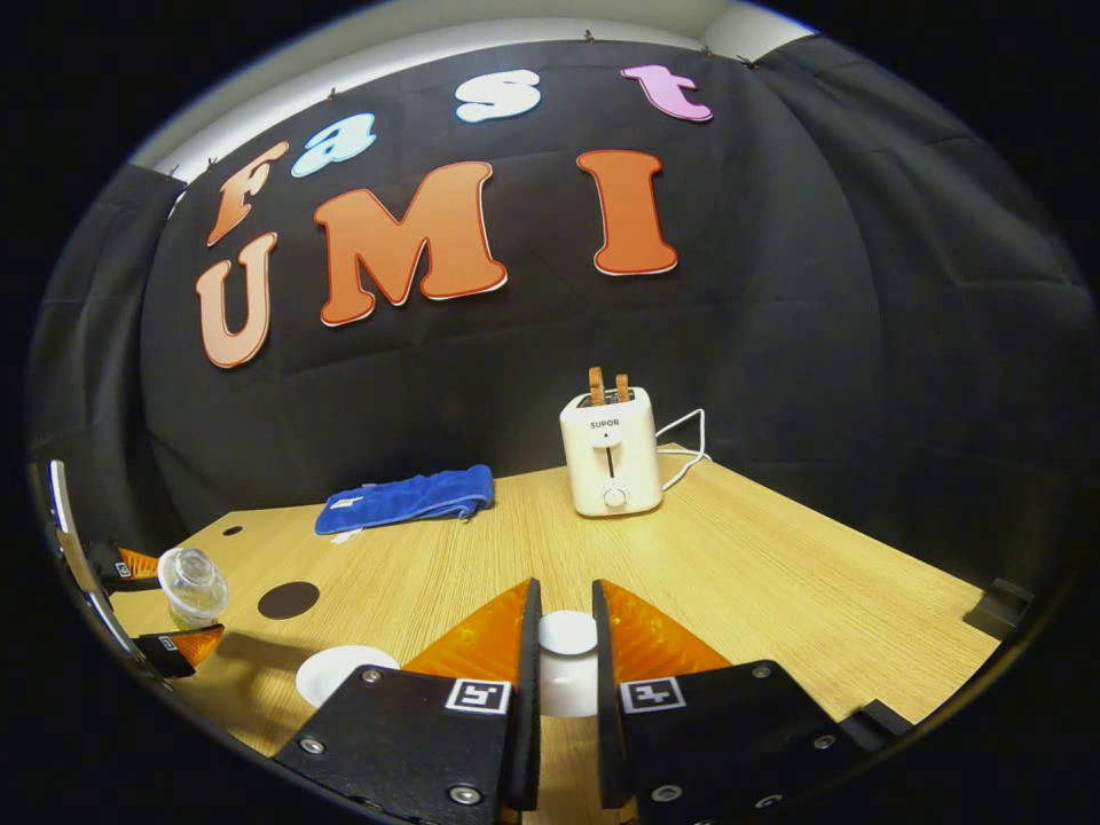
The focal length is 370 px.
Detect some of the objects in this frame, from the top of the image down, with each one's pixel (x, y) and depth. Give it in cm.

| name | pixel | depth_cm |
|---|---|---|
| orange letter | [445, 213] | 54.4 |
| orange letter | [634, 242] | 57.9 |
| white toaster | [611, 452] | 42.5 |
| blue towel | [461, 494] | 54.1 |

